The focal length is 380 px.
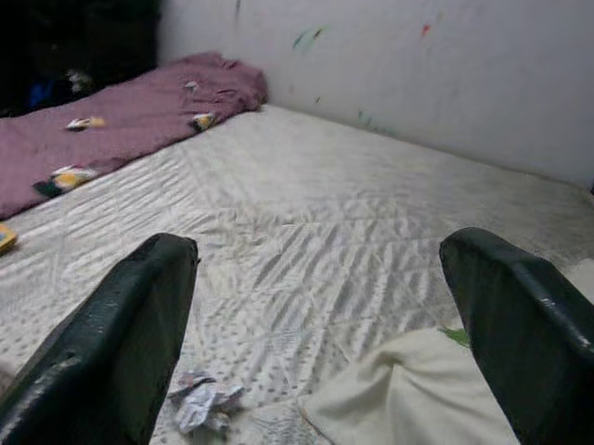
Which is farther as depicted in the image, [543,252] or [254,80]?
[254,80]

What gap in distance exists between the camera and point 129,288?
0.222 feet

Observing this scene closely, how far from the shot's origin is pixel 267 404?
465 mm

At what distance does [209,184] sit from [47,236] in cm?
35.8

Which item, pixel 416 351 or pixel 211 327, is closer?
pixel 416 351

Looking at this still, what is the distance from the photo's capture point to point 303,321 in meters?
0.590

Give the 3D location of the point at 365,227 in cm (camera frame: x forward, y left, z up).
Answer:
(85.4, -15.4, -1.8)

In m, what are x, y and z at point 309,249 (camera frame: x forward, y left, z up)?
(0.750, -0.025, -0.060)

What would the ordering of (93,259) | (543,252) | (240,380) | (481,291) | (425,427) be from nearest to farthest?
1. (481,291)
2. (425,427)
3. (240,380)
4. (93,259)
5. (543,252)

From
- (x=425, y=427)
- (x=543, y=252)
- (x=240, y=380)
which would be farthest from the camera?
(x=543, y=252)

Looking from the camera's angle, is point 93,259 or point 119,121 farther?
point 119,121

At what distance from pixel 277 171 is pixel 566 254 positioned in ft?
2.416

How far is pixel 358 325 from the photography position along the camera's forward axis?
0.598m

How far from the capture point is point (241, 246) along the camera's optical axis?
73.2 centimetres

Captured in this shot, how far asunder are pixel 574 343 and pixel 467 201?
109.0cm

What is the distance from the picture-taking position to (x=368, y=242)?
80.5 cm

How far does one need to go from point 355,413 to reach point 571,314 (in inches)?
16.98

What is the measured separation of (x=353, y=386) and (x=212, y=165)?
71.7 cm

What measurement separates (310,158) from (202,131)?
0.360 metres

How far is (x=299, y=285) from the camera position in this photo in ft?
2.160

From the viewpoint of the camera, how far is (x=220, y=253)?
703 mm

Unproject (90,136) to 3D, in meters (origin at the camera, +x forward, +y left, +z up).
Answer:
(1.005, 0.550, 0.222)

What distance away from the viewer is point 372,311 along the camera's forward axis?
632 millimetres
